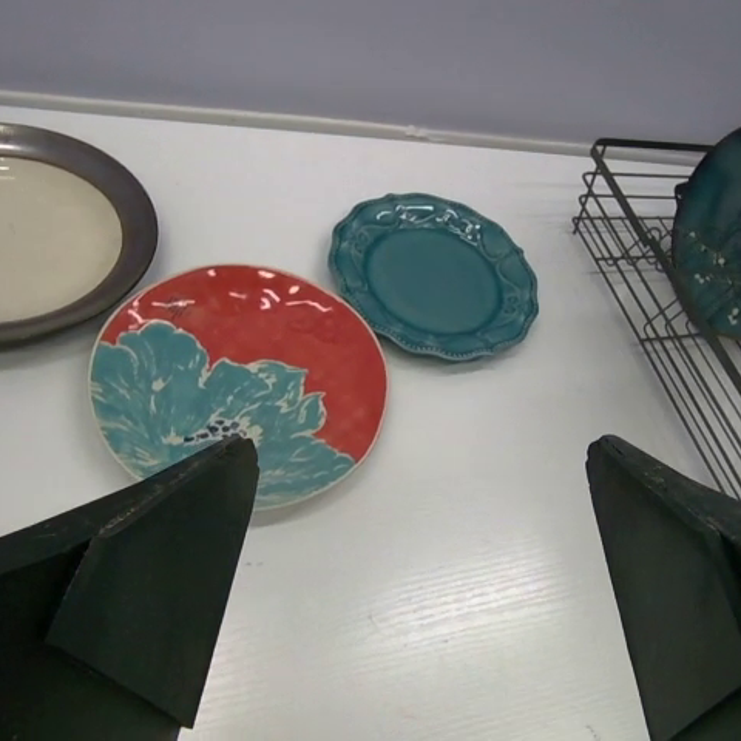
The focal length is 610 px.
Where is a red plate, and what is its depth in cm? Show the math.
Pixel: (243, 372)
Endpoints: (95, 345), (382, 419)
Size in the image = sqrt((382 - 95)^2 + (419 - 345)^2) = 296 px
True size: about 21.0 cm
Depth = focal length * true size / size in the image = 610 * 21.0 / 296 = 43.3 cm
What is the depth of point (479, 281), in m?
0.596
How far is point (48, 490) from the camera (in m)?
0.386
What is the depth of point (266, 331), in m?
0.488
